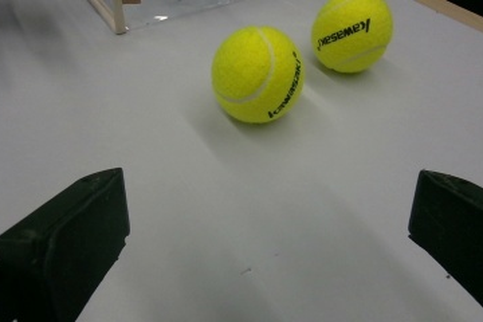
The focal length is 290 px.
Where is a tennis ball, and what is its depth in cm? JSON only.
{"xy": [256, 70], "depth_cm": 18.0}
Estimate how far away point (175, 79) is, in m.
0.25
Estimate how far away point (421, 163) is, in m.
0.21
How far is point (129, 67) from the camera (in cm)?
26.1
